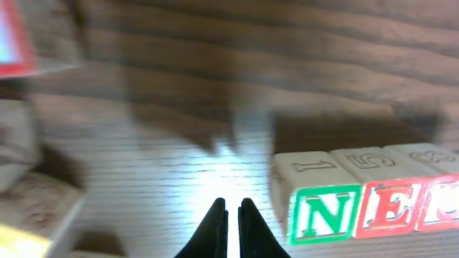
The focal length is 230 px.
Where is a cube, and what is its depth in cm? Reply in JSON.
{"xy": [314, 193], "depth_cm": 9.2}
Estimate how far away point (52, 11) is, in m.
0.075
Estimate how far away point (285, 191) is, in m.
0.100
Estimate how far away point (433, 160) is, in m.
0.108
